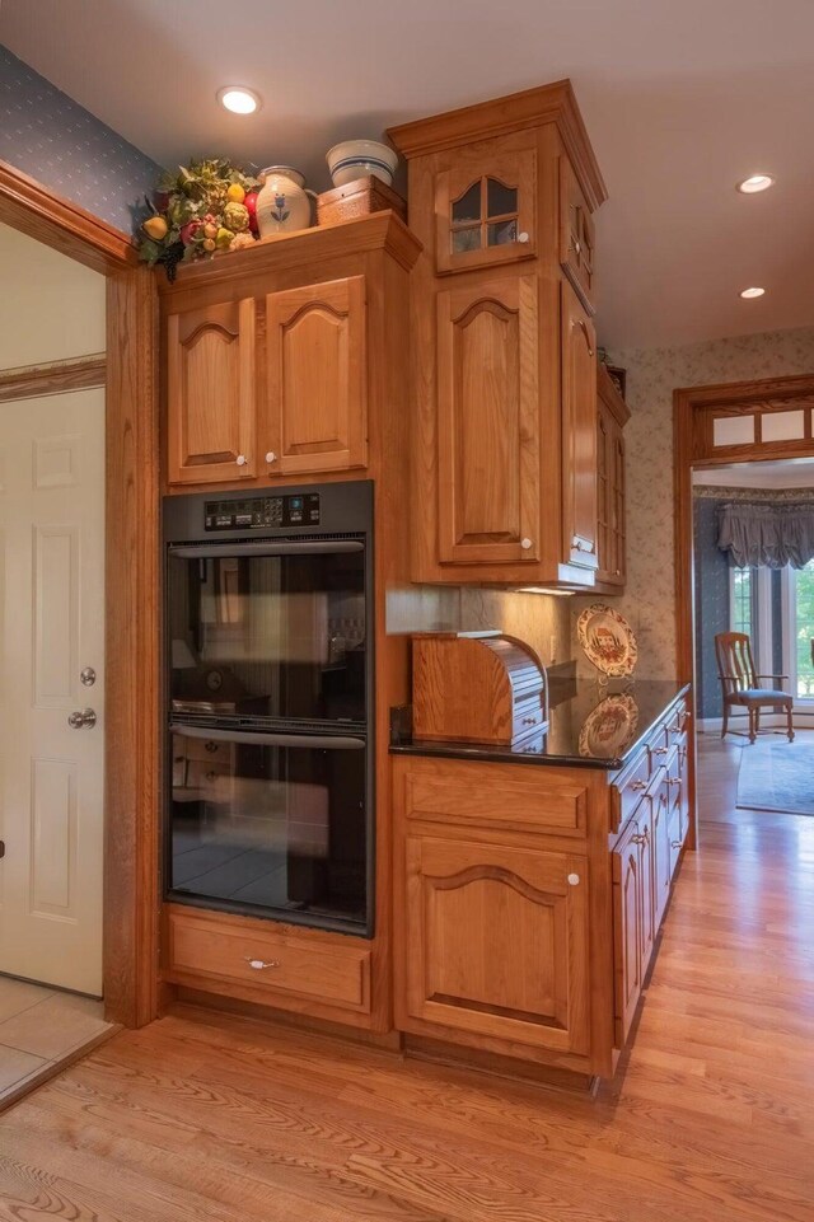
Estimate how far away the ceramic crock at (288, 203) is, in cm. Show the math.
Edge pixels: (282, 166), (282, 235)
Real size ≈ 20.9 cm
Size in pixels = 235 − 166 = 69 px
Focal length ≈ 740 px
Depth = focal length × real size ÷ size in pixels = 740 × 20.9 ÷ 69 = 224.1 cm
